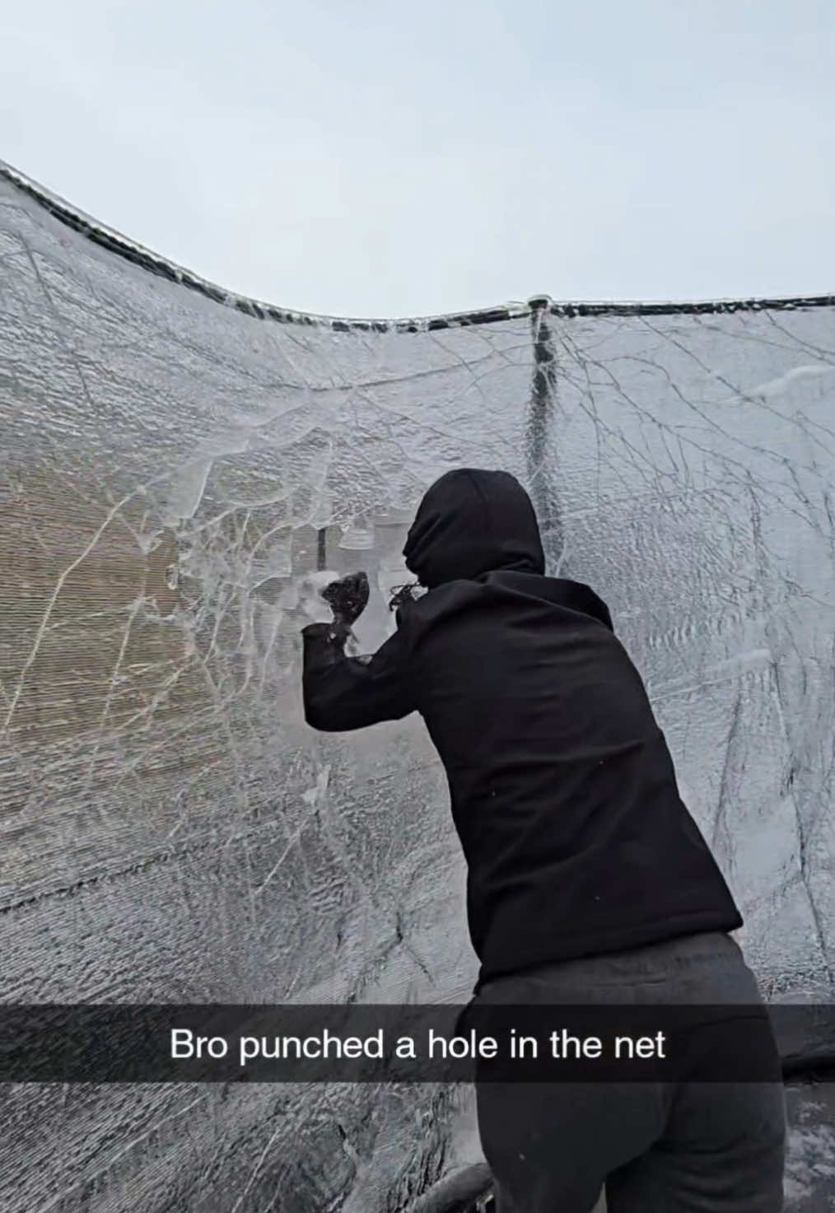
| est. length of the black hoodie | 0.8 m |
